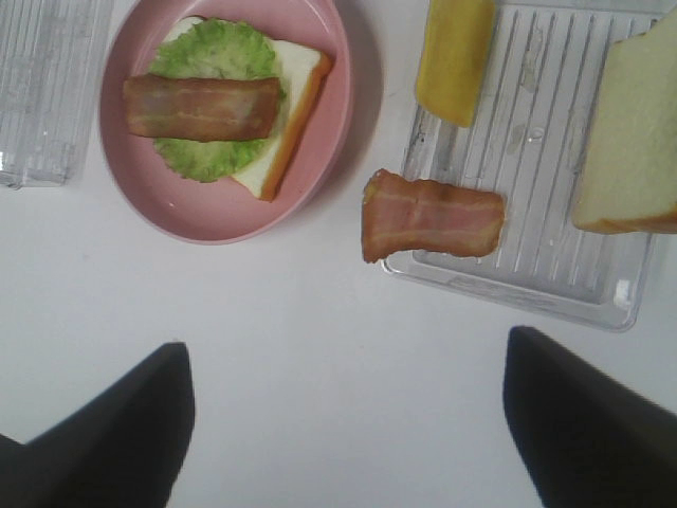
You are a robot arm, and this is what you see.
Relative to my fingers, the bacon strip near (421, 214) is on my right.
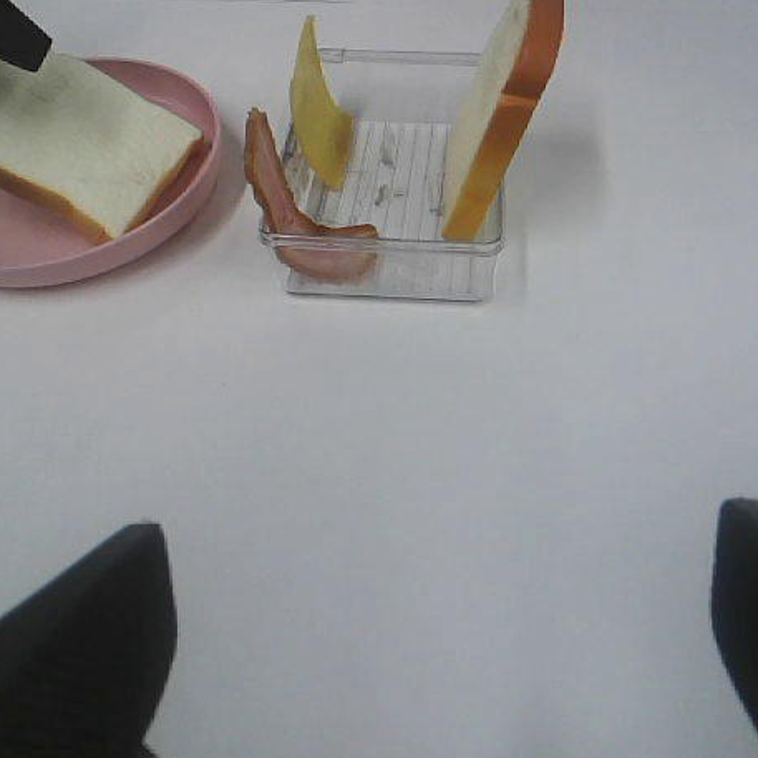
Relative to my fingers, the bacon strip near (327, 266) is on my left.
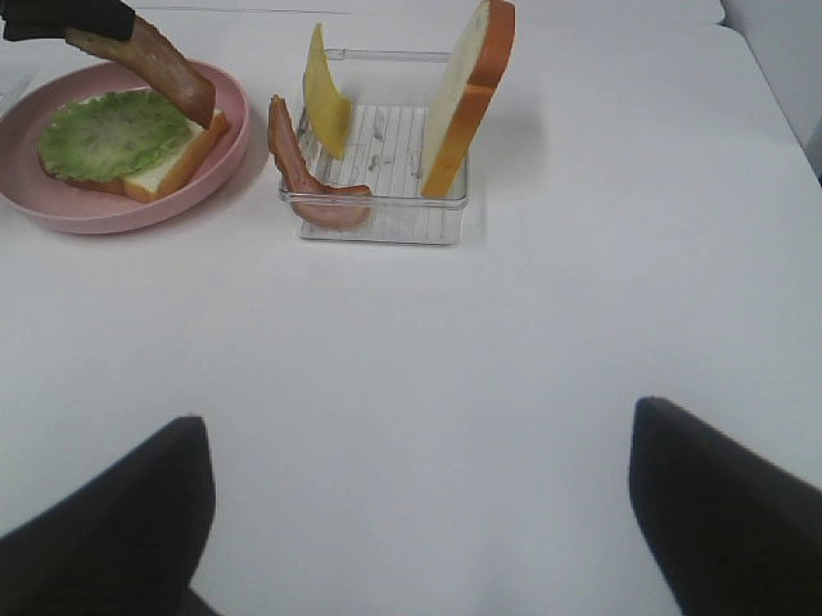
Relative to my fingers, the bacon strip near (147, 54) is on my left.
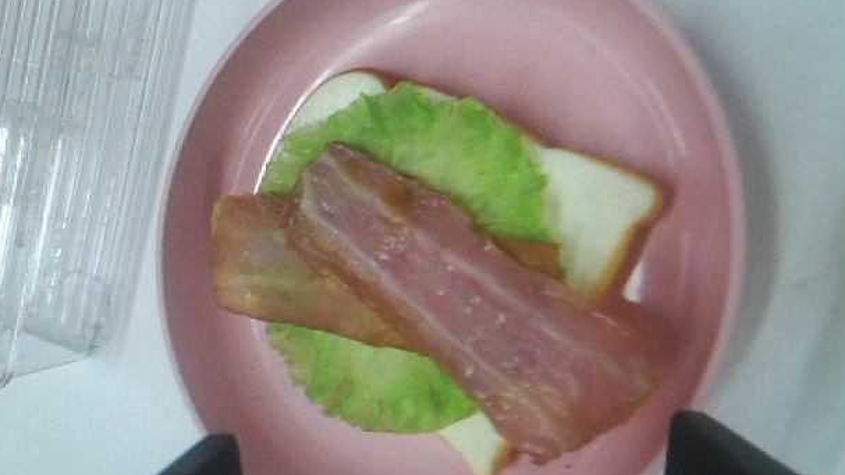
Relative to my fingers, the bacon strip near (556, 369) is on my right.
